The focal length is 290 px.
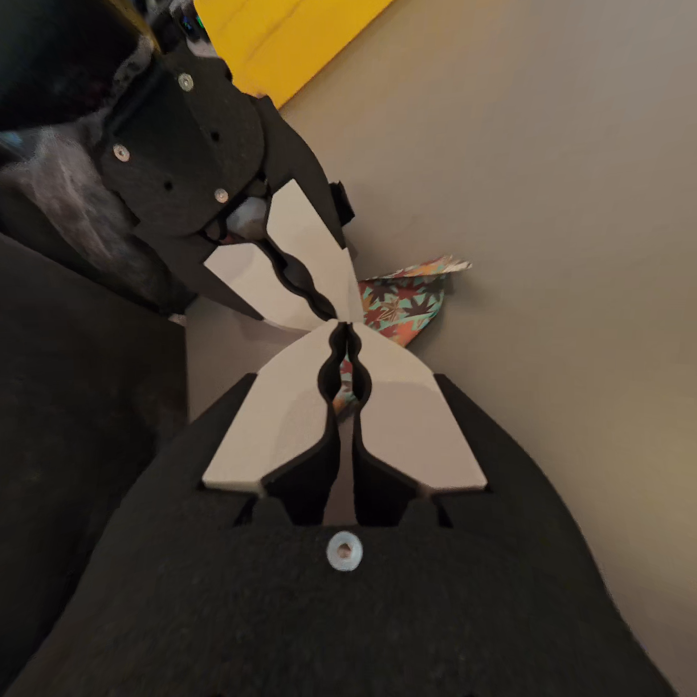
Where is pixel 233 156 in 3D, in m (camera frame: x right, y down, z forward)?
(-0.051, -0.085, 0.130)

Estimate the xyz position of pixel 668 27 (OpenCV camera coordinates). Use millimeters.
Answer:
(171, -172, 157)

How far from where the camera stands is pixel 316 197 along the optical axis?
0.468ft

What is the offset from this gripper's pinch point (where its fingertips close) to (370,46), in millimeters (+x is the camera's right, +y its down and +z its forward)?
(21, -280, 139)

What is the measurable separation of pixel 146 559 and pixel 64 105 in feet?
0.375

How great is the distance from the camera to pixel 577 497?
0.384ft

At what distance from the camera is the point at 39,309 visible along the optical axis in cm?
21.8

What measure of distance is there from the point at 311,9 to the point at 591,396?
0.386 meters

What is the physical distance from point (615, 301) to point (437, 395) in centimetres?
11.0

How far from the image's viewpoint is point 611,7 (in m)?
0.176

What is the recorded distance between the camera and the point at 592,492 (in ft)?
0.380

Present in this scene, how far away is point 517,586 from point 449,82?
29.7cm

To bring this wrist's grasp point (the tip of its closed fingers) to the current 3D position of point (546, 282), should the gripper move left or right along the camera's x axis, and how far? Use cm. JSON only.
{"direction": "right", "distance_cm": 10.0}

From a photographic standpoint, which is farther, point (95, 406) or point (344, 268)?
point (95, 406)

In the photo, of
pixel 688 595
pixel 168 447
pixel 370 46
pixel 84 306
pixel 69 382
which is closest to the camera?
pixel 168 447

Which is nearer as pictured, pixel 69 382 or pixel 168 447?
pixel 168 447

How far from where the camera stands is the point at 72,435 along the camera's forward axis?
20.4 centimetres

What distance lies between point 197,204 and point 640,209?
0.207 metres

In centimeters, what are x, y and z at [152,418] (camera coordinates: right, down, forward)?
(-17.3, 6.1, 25.8)

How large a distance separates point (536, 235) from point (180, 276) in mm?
187

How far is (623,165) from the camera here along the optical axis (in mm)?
146

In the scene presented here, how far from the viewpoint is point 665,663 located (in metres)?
0.095

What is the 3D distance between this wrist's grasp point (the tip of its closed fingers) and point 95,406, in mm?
220

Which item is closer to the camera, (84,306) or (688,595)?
(688,595)

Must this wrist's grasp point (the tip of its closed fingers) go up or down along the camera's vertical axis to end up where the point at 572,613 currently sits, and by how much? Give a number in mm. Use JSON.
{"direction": "down", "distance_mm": 50}

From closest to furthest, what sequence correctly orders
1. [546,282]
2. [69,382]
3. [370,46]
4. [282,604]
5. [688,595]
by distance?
[282,604], [688,595], [546,282], [69,382], [370,46]

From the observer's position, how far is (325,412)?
0.080 m
